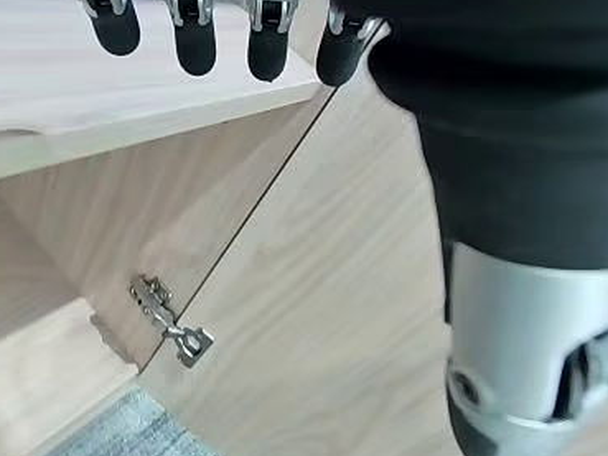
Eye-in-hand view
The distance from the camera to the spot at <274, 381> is 0.484 metres.
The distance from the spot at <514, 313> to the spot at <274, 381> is 0.420 metres.
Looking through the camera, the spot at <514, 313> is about 0.088 metres away.
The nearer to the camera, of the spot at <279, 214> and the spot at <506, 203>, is the spot at <506, 203>.
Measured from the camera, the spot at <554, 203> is 0.072 metres away.
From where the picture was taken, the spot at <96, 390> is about 0.491 metres away.
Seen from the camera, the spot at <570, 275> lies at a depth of 0.080 metres.
